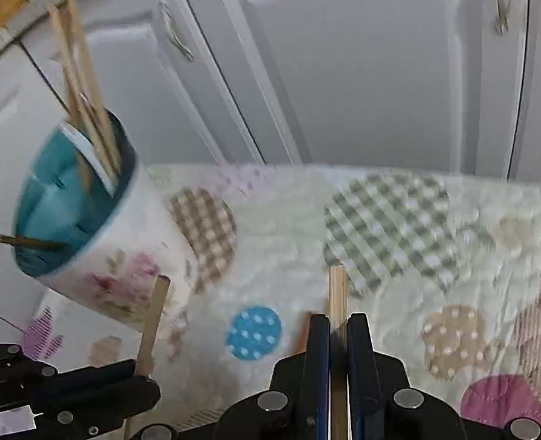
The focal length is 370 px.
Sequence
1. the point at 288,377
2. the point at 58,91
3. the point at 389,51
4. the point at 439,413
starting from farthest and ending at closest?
the point at 58,91 > the point at 389,51 > the point at 288,377 > the point at 439,413

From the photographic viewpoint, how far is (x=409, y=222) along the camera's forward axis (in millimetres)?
266

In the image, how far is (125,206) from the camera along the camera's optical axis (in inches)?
8.64

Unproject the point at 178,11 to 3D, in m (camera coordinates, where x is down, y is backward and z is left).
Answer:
(-0.305, -0.483, 0.146)

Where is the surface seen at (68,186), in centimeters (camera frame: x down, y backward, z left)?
(-2.9, -28.3, 17.2)

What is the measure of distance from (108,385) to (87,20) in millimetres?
627

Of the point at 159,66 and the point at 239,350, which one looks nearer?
the point at 239,350

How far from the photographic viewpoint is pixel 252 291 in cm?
28.2

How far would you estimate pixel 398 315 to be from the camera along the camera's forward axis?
0.751ft

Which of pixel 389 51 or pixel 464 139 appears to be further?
pixel 464 139

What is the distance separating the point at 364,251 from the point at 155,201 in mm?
154

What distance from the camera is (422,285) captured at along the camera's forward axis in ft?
0.767

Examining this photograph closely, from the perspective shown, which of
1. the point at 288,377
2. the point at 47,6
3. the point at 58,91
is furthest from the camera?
the point at 58,91

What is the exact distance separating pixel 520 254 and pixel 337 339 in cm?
18.3

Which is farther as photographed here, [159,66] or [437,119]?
[159,66]

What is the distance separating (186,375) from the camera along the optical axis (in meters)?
0.257

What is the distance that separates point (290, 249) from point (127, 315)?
13.7cm

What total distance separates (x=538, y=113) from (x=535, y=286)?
35.4 centimetres

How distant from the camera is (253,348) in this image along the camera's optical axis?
0.253m

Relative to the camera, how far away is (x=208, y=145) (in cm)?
73.3

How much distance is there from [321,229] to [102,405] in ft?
0.675

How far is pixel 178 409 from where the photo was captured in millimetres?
242

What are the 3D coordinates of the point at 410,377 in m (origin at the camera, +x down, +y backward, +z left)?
(0.096, -0.202, -0.083)
